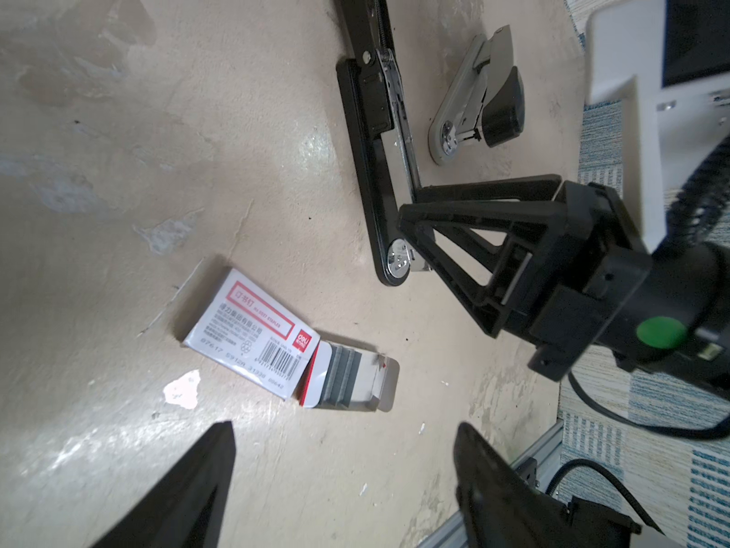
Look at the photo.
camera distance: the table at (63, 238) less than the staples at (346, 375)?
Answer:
Yes
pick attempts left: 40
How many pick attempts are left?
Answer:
40 pick attempts
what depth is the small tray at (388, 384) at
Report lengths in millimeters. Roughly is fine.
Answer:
The depth is 241 mm.
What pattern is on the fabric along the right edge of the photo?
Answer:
It has blue and whitish woven-looking patches with short streaky lines.
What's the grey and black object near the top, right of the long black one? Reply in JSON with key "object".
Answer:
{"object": "stapler"}
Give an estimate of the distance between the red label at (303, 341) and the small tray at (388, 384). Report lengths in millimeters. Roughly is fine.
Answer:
approx 92 mm
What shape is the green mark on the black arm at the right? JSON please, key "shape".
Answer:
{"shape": "round"}
